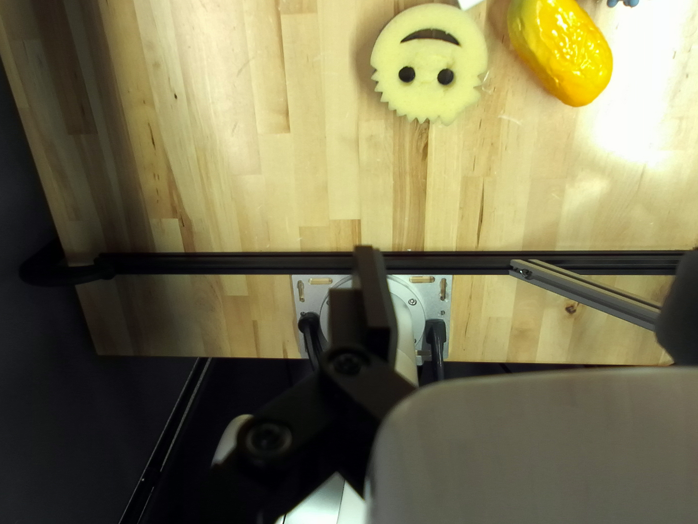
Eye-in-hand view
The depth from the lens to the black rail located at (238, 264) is 59.5 cm.
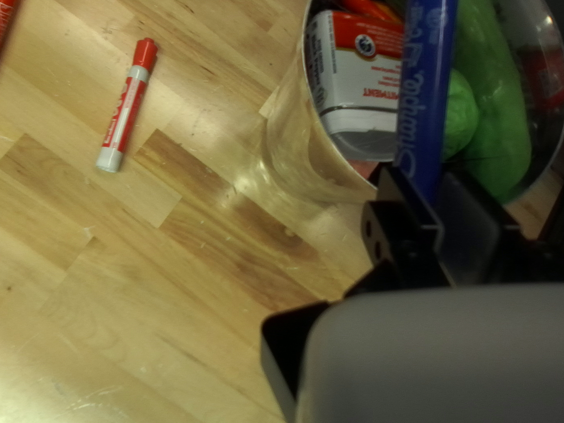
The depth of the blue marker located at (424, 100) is 15.7 cm.
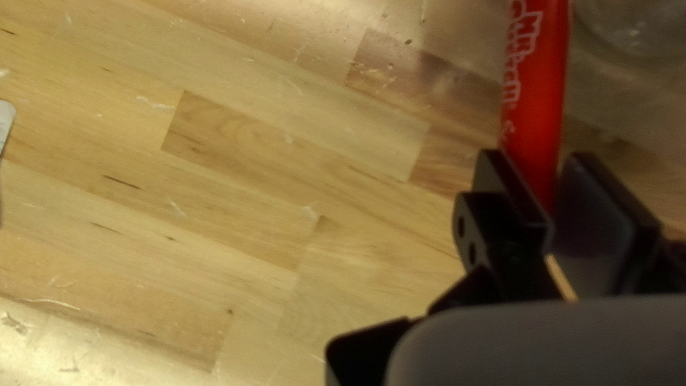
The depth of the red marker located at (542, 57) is 14.6 cm.
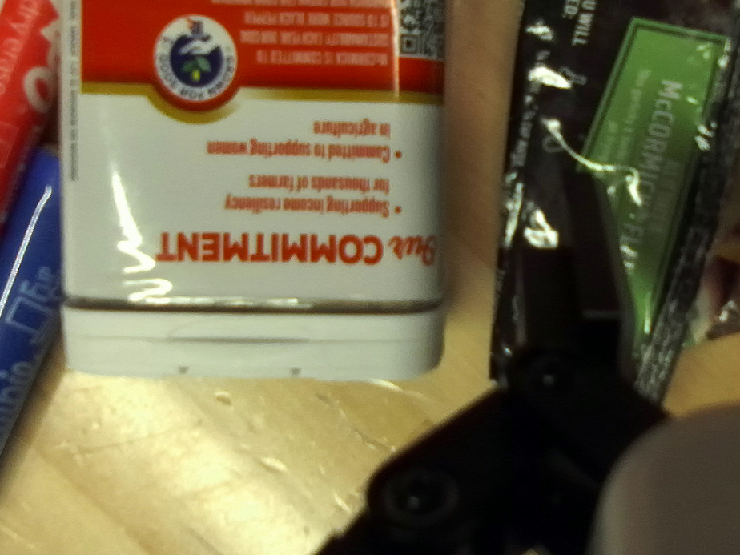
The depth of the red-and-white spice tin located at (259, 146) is 15.3 cm.
